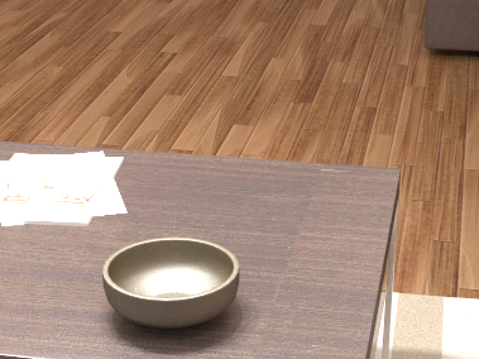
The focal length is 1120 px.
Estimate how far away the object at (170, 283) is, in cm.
181.3
